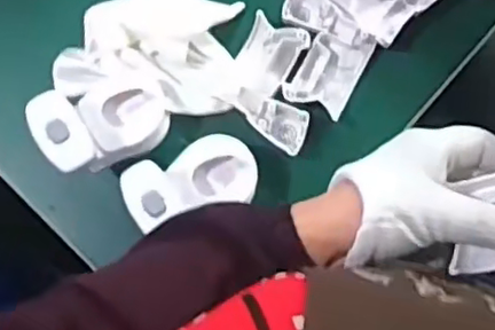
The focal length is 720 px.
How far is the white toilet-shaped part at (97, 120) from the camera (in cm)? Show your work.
Edge pixels: (32, 137), (170, 112)
Real size ~ 12.1 cm
Apparent size = sqrt((170 - 32)**2 + (137 - 112)**2) = 140 px
Depth = focal length * real size / apparent size = 720 * 12.1 / 140 = 62.2 cm
